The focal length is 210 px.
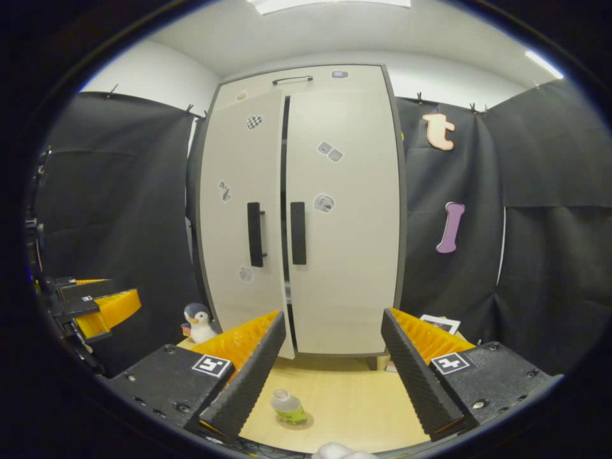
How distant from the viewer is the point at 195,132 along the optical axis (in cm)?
102.7

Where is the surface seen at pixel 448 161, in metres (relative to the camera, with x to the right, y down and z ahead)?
(0.740, -0.419, 0.828)

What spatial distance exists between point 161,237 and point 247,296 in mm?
856

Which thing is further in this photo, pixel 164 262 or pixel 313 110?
pixel 164 262

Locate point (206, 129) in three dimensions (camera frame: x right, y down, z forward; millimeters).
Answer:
(-283, -312, 449)

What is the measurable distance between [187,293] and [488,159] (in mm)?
2008

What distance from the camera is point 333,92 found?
0.385 metres

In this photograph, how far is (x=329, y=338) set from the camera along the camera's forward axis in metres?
0.435

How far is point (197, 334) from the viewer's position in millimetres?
601

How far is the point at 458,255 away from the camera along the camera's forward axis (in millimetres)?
841

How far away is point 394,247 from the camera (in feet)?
1.336

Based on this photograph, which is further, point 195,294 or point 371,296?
point 195,294

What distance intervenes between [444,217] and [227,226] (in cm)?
97.0

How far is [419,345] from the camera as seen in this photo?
82mm

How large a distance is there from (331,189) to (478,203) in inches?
37.08

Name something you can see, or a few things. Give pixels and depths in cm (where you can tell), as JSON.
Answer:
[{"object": "bottle", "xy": [287, 406]}, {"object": "cabinet", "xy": [300, 210], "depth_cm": 37.8}, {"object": "table", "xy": [346, 401]}]

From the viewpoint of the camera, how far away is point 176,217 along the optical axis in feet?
3.339

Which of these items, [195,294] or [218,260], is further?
[195,294]
